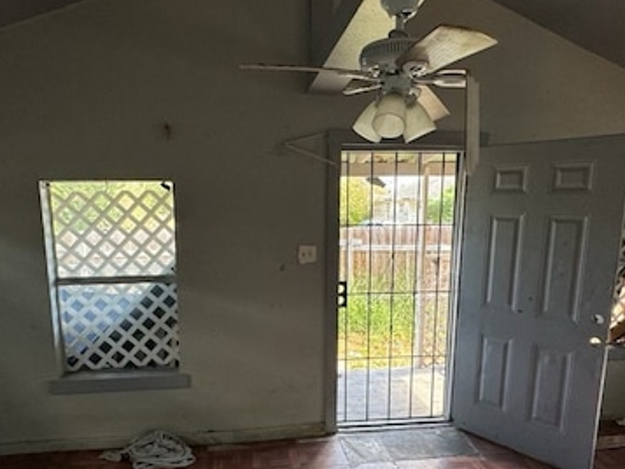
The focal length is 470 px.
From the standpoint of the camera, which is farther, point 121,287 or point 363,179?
point 363,179

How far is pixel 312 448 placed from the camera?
2.93m

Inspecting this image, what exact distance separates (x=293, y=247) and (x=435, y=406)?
1819mm

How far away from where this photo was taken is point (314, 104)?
294cm

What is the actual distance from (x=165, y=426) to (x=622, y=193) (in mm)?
2985

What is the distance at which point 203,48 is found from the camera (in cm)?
284

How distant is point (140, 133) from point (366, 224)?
64.8 inches

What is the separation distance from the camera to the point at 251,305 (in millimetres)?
2967

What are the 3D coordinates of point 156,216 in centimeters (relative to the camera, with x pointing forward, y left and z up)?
(292, 98, 10)

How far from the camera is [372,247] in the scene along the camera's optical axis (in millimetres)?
3553

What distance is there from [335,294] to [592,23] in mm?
2153

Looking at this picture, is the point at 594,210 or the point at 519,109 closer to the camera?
the point at 594,210

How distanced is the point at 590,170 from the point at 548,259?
0.53 metres

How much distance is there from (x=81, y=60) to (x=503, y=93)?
2529mm

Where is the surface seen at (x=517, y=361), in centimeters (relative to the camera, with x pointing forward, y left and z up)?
(292, -128, -81)

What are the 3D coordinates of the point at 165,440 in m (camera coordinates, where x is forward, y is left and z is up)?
(2.85, 0.95, -1.32)

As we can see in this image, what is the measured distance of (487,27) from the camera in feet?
10.1

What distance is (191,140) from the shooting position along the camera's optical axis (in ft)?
9.31

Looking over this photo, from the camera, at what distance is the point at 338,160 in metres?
2.96

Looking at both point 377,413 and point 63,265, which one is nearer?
point 63,265

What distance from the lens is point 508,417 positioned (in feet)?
9.67
